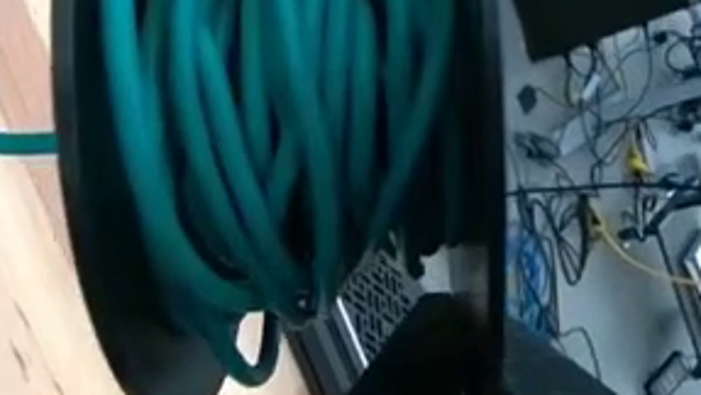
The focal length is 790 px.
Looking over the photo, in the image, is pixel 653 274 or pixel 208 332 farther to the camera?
pixel 653 274

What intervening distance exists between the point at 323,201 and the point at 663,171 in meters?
2.98

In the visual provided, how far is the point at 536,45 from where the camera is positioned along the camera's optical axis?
2370 mm

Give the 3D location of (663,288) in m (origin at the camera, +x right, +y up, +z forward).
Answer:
(1.091, -0.319, 2.693)

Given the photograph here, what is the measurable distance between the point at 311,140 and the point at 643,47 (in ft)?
8.84

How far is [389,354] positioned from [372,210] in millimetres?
18

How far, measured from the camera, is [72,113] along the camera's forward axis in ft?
0.28

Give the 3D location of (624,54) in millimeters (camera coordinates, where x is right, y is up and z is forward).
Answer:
(915, 476, 2586)

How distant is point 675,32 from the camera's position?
2.46 m

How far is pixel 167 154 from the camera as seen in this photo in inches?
3.67

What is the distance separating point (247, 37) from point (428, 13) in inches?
0.84

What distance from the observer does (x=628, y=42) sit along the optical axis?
8.420ft

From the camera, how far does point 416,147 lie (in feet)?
0.30

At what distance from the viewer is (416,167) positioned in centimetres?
9.1

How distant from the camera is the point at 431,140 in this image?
92mm

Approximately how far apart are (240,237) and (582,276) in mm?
2285

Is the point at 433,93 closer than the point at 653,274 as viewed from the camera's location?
Yes

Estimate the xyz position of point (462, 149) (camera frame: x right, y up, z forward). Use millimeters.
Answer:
(13, 6, 91)

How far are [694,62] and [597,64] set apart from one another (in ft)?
0.99

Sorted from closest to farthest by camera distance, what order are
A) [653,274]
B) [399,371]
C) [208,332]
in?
[399,371] → [208,332] → [653,274]

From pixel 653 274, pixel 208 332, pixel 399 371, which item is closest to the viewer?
pixel 399 371

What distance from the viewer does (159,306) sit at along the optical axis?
0.327 feet

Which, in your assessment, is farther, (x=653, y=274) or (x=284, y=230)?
(x=653, y=274)
